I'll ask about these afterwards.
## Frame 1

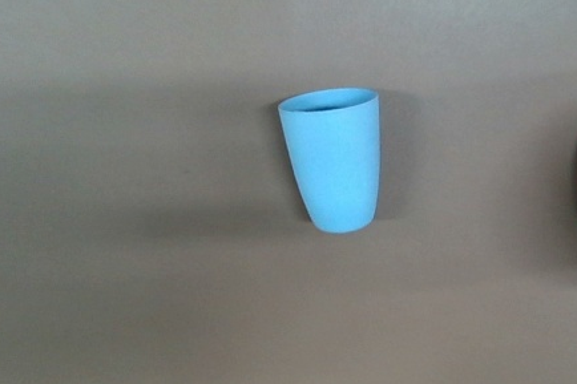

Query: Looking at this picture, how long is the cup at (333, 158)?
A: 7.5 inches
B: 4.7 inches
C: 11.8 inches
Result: B
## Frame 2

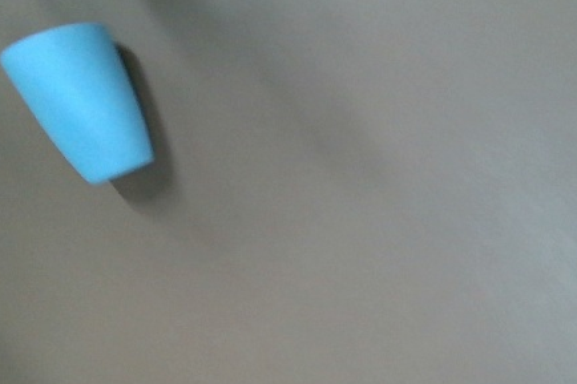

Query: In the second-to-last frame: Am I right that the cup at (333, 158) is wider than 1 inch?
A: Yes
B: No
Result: A
